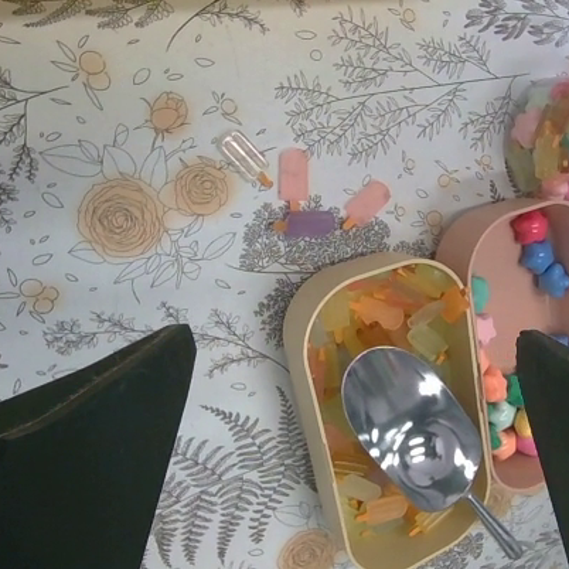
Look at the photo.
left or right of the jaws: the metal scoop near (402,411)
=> right
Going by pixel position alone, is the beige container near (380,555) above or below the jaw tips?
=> below
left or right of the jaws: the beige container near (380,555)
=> right
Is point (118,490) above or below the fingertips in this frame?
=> below
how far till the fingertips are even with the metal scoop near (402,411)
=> 52 mm
